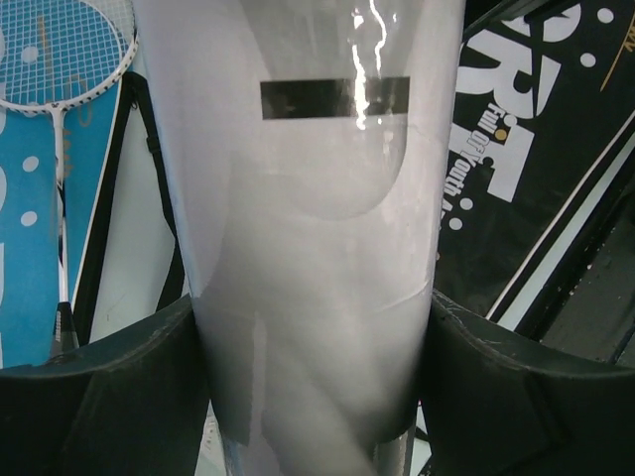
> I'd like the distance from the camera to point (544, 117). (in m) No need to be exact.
0.40 metres
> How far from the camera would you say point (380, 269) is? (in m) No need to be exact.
0.09 metres
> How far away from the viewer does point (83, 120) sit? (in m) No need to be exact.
0.41 metres
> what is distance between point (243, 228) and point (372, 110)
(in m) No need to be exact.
0.04 metres
